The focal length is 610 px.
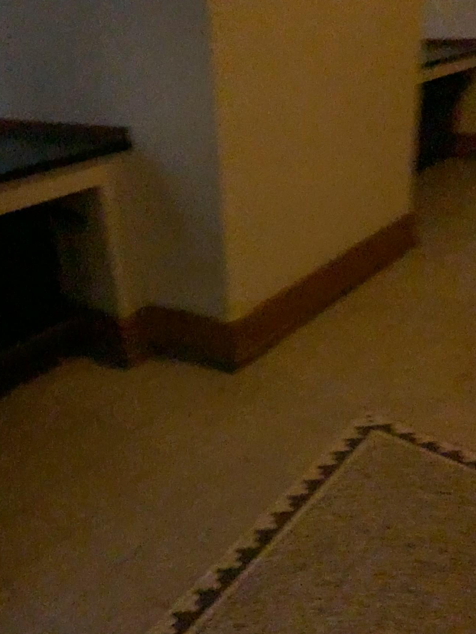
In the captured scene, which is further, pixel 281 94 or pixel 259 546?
pixel 281 94

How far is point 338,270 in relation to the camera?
301cm

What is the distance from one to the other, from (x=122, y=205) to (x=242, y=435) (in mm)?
1007

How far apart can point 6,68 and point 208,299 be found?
4.08 ft

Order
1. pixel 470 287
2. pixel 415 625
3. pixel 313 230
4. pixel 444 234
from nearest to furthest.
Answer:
1. pixel 415 625
2. pixel 313 230
3. pixel 470 287
4. pixel 444 234

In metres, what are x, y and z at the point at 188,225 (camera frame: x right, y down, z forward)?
(-0.19, -0.35, 2.32)

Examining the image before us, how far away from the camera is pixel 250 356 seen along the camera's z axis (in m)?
2.55

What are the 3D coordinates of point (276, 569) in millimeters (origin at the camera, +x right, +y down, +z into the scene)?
(102, 666, 1634)

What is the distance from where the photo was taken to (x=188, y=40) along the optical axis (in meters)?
1.97

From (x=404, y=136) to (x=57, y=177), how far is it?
199 cm

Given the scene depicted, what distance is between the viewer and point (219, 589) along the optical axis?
1592 mm

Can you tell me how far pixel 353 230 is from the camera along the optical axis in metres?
3.07

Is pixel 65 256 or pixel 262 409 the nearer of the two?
pixel 262 409

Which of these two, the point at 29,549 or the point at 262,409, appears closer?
the point at 29,549

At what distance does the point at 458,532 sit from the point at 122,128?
1.77 m

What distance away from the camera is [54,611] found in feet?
5.12

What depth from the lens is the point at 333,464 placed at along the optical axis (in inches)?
77.5

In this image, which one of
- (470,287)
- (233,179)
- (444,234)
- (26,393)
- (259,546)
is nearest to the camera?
(259,546)

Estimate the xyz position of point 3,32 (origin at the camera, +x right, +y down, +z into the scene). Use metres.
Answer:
(-0.92, -1.12, 2.36)

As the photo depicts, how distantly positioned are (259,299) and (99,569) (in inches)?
49.9

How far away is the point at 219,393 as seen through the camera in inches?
93.1

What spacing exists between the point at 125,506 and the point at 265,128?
1.43m

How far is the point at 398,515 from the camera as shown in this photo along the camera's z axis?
1766 mm
